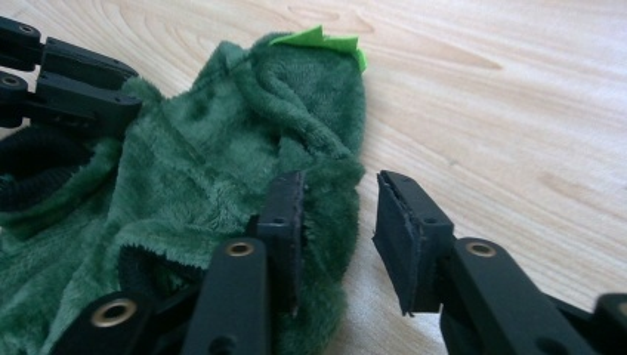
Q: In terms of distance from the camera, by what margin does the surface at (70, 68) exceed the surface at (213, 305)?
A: The surface at (70, 68) sits 4.0 inches further back.
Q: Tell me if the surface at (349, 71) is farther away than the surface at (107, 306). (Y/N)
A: Y
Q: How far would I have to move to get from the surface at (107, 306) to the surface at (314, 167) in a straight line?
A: Close to 2.7 inches.
